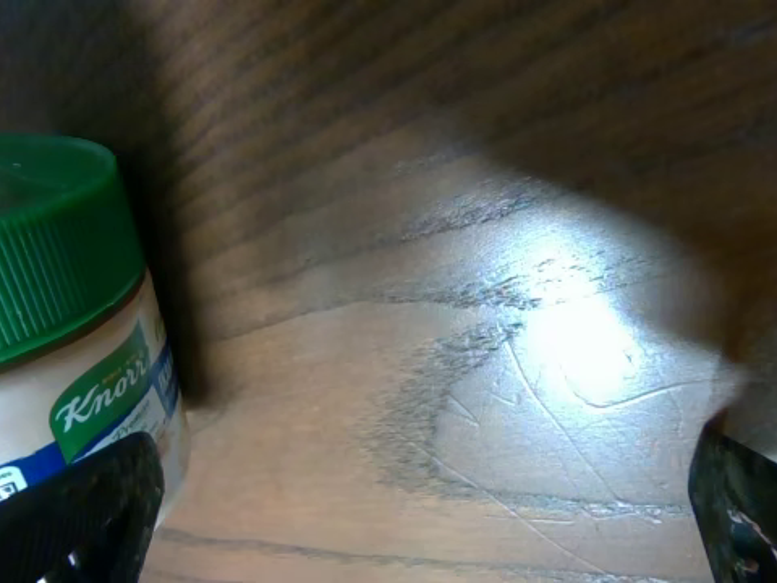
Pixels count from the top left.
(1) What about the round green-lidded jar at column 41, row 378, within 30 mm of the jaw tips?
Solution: No
